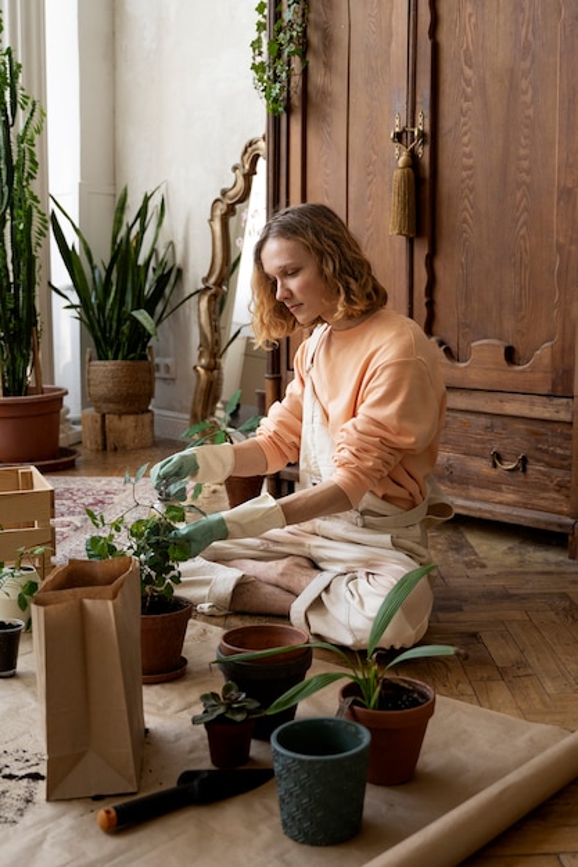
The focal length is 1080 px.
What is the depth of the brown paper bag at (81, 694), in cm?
155.0
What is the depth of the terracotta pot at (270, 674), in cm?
171.7
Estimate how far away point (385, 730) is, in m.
1.588
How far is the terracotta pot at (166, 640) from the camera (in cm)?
203.9
